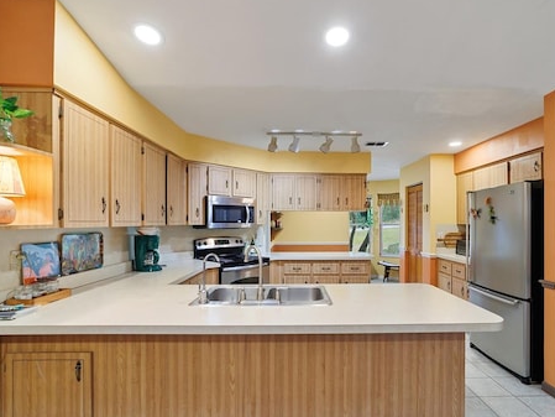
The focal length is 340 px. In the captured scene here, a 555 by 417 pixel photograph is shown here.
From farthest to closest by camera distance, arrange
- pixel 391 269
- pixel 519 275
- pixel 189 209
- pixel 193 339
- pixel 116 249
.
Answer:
1. pixel 391 269
2. pixel 189 209
3. pixel 116 249
4. pixel 519 275
5. pixel 193 339

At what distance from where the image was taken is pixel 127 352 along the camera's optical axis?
6.14 ft

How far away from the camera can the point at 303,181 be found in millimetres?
5216

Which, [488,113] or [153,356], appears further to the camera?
[488,113]

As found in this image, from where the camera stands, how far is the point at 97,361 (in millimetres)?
1870

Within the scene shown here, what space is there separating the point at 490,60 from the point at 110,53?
2.48m

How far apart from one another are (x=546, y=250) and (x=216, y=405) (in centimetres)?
278

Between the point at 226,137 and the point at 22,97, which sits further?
the point at 226,137

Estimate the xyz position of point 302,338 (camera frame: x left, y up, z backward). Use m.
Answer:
(-0.14, -0.72, -1.84)

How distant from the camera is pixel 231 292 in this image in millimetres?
2538

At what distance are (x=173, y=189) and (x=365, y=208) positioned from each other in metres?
2.82

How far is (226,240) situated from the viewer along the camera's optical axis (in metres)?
4.90

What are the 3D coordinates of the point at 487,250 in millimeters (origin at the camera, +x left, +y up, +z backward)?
(-2132, -428, -3260)

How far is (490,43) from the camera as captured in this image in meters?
2.03

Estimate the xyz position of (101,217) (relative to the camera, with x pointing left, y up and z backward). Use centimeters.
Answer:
(117, -7, -240)

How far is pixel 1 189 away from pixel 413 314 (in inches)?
84.3

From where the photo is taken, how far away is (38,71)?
1900 mm

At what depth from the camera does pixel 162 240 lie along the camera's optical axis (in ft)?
13.5

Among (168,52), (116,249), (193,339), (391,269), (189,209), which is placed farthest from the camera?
(391,269)

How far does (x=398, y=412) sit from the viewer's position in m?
1.79

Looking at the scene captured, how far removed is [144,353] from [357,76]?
7.46 feet

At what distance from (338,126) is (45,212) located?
9.16ft

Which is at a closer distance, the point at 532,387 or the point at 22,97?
the point at 22,97
